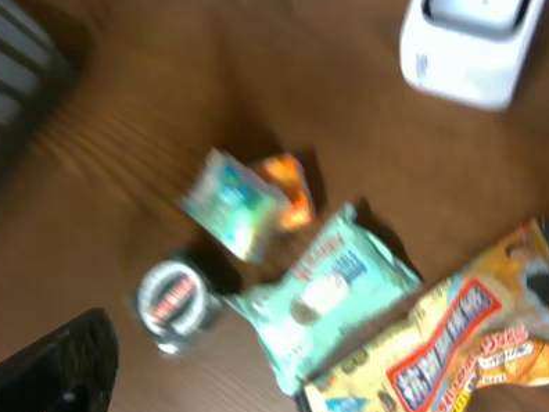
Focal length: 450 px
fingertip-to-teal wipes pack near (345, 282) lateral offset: 0.01 meters right
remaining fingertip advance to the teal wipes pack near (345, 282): 0.18 meters
